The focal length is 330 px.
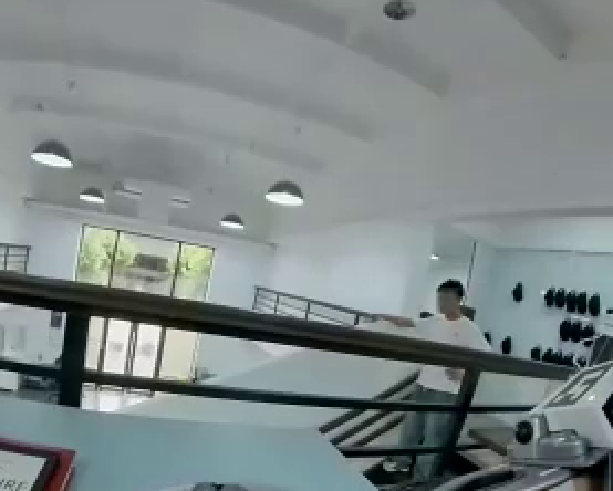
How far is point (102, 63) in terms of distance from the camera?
3488mm

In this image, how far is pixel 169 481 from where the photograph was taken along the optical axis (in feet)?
1.367

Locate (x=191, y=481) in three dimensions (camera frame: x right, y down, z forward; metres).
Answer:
(-0.172, 0.387, 0.437)

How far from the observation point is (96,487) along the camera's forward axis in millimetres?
334

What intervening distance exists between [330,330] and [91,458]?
71.8cm

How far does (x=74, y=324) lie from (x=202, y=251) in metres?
5.715

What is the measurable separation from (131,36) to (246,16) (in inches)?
50.48

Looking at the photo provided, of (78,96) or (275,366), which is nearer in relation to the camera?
(275,366)

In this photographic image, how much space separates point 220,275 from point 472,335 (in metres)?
4.686

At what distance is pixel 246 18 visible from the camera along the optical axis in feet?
10.254

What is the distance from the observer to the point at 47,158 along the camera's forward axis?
315.5 centimetres

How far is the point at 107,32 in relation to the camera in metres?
3.057

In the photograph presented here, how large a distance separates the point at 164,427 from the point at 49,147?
395.3 centimetres

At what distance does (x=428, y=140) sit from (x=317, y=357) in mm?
3260

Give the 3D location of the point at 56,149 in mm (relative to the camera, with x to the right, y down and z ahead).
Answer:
(-2744, -1268, 3171)

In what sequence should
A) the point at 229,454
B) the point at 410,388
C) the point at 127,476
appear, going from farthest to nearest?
the point at 410,388 > the point at 229,454 > the point at 127,476

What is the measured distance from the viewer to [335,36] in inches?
130.43

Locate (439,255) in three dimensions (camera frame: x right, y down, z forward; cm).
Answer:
(188.9, 10.0, 490.4)

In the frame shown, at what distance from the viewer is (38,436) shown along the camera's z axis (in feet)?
1.276

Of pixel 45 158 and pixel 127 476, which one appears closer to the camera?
pixel 127 476

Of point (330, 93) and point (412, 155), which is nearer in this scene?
point (330, 93)

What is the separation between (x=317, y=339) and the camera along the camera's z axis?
93.8 centimetres

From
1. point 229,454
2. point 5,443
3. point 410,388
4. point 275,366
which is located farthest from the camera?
point 410,388
